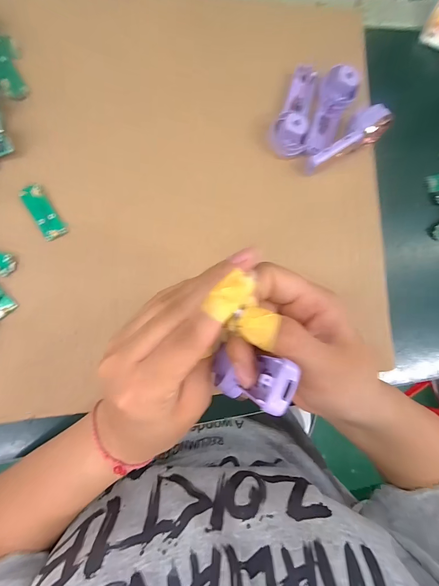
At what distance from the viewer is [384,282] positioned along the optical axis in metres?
0.303

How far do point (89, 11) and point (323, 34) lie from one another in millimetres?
239

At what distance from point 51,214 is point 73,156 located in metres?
0.058

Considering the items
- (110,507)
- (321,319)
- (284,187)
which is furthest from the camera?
(284,187)

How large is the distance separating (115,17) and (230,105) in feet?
0.432

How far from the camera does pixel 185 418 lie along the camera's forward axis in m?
0.152

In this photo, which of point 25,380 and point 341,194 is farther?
point 341,194

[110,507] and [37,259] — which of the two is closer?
[110,507]

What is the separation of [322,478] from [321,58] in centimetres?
45.4

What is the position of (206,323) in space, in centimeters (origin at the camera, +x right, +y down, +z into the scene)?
(-0.6, 1.4, 13.0)

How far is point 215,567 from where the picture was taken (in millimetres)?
163

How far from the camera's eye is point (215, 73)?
308 millimetres

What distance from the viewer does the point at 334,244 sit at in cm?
29.1

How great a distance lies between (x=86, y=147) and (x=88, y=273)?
0.118 metres

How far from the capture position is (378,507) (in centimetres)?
26.4

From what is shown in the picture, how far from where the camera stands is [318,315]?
0.501 feet

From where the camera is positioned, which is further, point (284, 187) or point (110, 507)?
point (284, 187)

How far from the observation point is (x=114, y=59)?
275 millimetres

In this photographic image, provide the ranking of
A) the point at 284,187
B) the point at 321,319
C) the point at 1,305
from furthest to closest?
the point at 284,187, the point at 1,305, the point at 321,319

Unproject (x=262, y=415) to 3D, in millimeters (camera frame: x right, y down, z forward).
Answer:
(53, 150, 346)

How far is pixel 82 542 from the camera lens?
18.6 cm

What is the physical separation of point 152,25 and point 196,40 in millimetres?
46

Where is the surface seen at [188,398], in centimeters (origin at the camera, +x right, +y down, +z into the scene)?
(-1.7, 5.8, 15.3)
